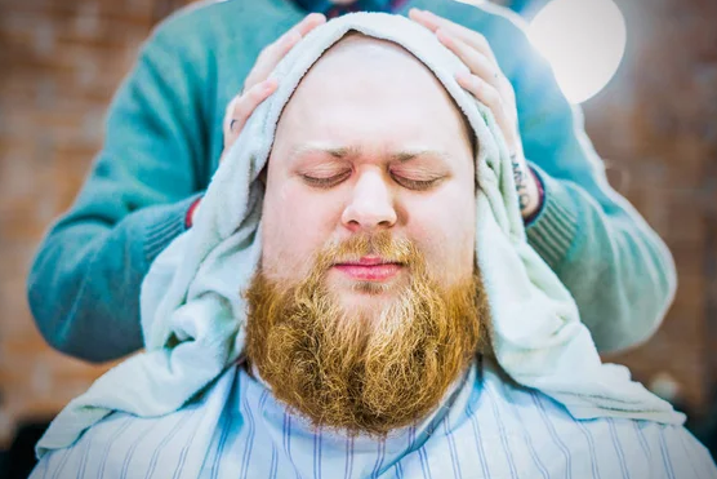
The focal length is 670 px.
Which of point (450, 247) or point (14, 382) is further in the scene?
point (14, 382)

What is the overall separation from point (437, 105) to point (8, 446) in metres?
0.66

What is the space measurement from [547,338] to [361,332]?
0.66 feet

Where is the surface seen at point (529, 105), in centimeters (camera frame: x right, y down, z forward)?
(20, -15, 77)

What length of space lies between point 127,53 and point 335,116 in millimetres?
330

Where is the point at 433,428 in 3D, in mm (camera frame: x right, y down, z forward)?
(82, 205, 727)

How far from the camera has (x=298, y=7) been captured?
2.52 ft

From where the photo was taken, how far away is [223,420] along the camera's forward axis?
0.74 meters

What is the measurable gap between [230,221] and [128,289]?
0.15m

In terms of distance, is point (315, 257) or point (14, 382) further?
point (14, 382)

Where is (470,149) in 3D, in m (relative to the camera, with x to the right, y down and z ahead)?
(0.12, -0.10, 0.72)

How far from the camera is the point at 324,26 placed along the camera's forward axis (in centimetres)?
71

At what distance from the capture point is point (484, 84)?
0.72 meters

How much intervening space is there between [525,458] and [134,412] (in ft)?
1.37

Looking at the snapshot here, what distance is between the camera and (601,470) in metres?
0.70

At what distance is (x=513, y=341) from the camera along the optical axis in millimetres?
712

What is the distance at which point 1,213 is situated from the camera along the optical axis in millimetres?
839

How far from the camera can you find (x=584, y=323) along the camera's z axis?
784mm

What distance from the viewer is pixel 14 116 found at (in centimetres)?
83

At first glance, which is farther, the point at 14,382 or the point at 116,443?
the point at 14,382

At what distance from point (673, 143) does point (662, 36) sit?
0.46 feet
